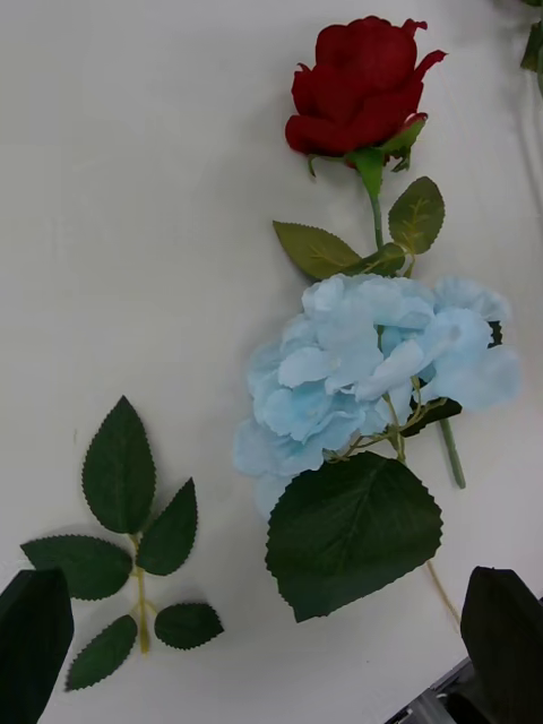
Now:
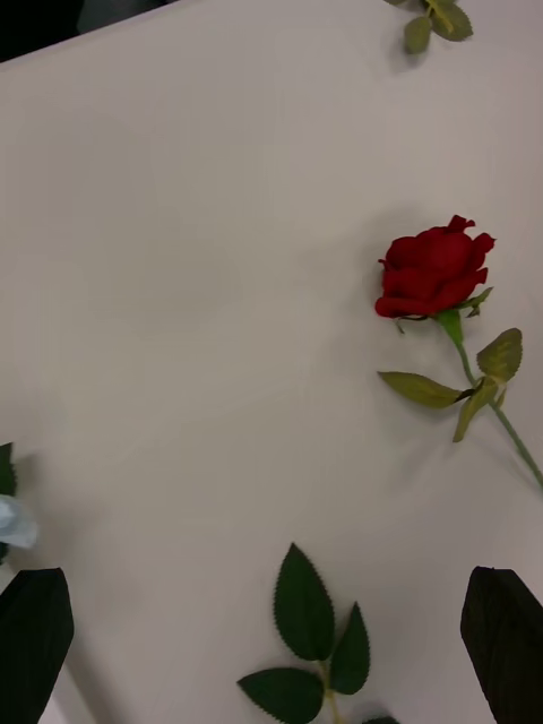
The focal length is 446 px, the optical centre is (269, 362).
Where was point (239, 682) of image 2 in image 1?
[23, 546]
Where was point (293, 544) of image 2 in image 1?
[124, 398]
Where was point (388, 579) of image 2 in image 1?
[234, 459]
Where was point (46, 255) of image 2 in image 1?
out of view
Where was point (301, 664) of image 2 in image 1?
[108, 536]
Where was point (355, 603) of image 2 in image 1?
[190, 479]
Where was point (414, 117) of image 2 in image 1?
out of view
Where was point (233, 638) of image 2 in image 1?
[24, 494]
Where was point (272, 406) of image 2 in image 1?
[126, 225]
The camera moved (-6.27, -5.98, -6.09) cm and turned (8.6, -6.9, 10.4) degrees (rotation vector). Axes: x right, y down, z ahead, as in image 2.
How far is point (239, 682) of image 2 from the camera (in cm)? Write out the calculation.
Match in image 1: (23, 546)
Lens distortion: too large to triangulate
Depth by eye ≈ 29.8 cm
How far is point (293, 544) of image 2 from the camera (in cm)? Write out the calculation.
Match in image 1: (124, 398)
Lens distortion: small
With the camera's turn undone = (124, 398) rotated by (-8.6, 6.9, -10.4) degrees = (193, 485)
Parallax in x = 193 − 293 = -100 px
Pixels from centre = 193 − 269 = -76 px
Depth = (focal length × move right − pixels from centre × move ahead) ÷ parallax = (446 × (-6.27) − (-76) × (-6.09)) ÷ (-100) = (-2796.42 − 462.84) ÷ (-100) = -3259.26 ÷ (-100) = 32.6 cm
